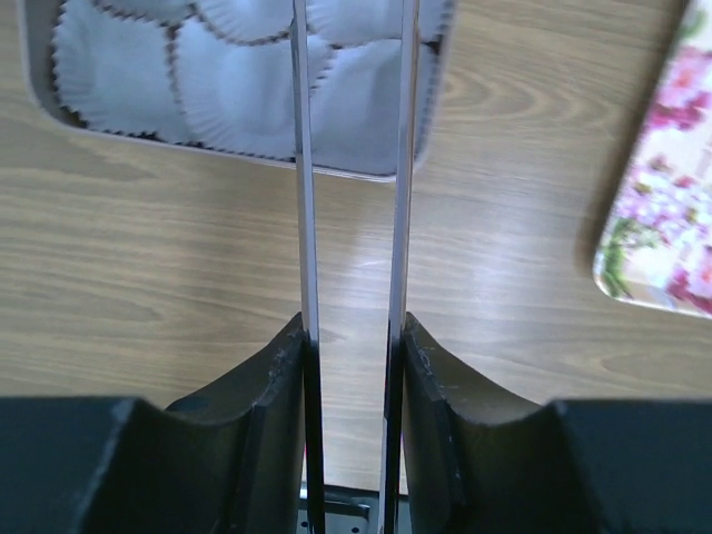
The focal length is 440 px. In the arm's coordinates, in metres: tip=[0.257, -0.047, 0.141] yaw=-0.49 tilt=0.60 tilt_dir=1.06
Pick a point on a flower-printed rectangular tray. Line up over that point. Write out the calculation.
Flower-printed rectangular tray: at (653, 256)
Going straight down, the gripper lands at: (354, 239)
Gap right in the picture ≈ 0.194 m
Gap up in the picture ≈ -0.012 m
Picture right, in the arm's axes = (cos(yaw), sin(yaw)) = (cos(-0.49), sin(-0.49)) = (0.882, -0.471)
Picture up, in the arm's axes = (-sin(yaw), cos(yaw)) = (0.471, 0.882)
Move = gap right × picture right + gap up × picture up = 0.194 × (0.882, -0.471) + (-0.012) × (0.471, 0.882) = (0.165, -0.102) m
Goal = tip + move = (0.257, -0.047) + (0.165, -0.102) = (0.422, -0.149) m
Length of the move = √(0.165² + (-0.102)²) = 0.194 m
Lined up before the move (within 0.02 m)? 0.194 ≥ 0.02, so no
